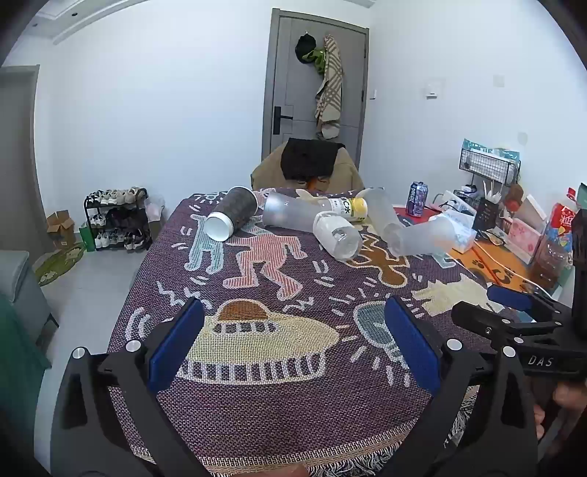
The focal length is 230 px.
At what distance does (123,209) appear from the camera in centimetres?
152.5

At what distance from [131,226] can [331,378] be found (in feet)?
6.499

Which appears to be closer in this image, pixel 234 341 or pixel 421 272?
pixel 234 341

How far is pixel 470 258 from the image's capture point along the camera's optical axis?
464 millimetres

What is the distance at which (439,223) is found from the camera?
0.437 metres

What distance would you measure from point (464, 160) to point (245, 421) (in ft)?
3.592

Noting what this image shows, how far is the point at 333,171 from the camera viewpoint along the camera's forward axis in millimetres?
1087

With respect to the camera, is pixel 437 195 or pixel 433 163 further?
pixel 433 163

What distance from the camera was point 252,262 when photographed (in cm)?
40.0

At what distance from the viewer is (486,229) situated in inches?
24.38

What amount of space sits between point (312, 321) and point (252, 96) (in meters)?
1.787

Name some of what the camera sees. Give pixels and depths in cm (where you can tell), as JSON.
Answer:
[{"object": "dark cloth", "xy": [308, 161], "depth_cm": 112.7}, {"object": "frosted grey cup", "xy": [290, 213], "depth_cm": 50.1}, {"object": "patterned tablecloth", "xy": [279, 396], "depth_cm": 18.8}, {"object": "drink can", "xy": [417, 198], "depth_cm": 66.2}, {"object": "clear cup", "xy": [336, 235]}, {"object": "shoe rack", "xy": [117, 220], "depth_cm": 149.9}]

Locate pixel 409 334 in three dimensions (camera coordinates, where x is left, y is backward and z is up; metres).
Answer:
(-0.049, -0.079, -0.042)

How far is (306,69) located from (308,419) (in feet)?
6.738

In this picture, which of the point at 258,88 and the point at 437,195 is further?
the point at 258,88

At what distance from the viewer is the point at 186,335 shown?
8.4 cm

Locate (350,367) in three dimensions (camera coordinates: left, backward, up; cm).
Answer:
(-6.7, -22.4, -15.4)

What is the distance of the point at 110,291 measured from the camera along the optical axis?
117.7 cm
